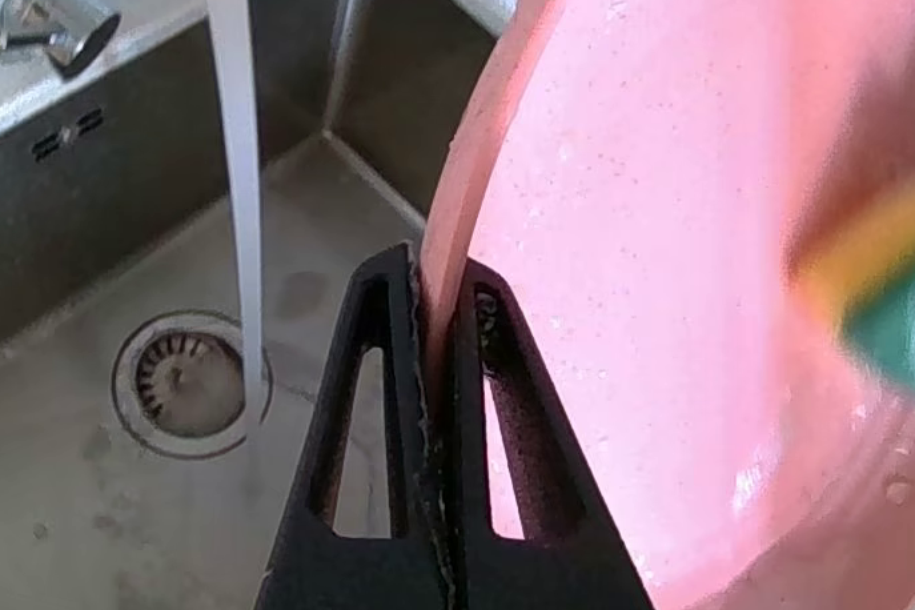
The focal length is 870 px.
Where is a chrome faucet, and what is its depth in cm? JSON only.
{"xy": [27, 7], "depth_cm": 41.5}
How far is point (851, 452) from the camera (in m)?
0.23
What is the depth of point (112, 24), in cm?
44.3
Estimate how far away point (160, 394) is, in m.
0.65
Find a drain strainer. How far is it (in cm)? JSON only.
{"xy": [180, 356], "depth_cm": 66.0}
